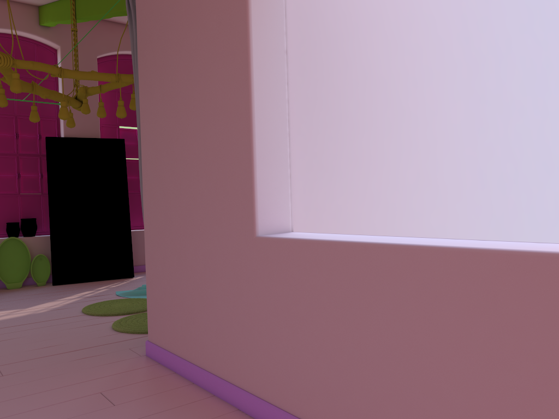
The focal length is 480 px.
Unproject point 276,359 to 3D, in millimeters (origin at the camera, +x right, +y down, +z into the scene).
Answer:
(-14, 691, 2311)

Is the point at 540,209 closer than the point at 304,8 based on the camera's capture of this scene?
No

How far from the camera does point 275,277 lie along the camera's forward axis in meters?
2.29

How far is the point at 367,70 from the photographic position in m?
3.03

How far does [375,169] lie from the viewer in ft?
10.1

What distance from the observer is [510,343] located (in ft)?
4.62

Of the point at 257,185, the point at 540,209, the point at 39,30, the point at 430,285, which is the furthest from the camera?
the point at 39,30

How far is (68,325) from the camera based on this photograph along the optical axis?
14.9 feet

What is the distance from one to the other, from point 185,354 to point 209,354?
0.32m

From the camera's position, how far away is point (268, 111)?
8.07 feet

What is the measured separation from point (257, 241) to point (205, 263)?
56 cm

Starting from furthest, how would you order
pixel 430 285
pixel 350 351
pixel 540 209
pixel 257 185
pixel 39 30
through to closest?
pixel 39 30, pixel 540 209, pixel 257 185, pixel 350 351, pixel 430 285

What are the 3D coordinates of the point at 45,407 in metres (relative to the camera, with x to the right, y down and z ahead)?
(-1.29, 1.06, 2.67)

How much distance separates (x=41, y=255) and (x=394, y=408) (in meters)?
6.50

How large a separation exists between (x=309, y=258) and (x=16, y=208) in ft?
21.5

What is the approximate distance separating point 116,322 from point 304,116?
9.47 ft

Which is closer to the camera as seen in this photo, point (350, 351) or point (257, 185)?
point (350, 351)

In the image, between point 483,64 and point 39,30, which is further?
point 39,30

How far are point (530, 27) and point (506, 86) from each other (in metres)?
0.74

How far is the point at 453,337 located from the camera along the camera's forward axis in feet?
5.10

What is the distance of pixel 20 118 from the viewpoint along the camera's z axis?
725cm

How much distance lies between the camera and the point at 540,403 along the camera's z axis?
1.35m

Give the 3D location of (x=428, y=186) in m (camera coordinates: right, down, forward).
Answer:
(1.05, -0.20, 3.41)
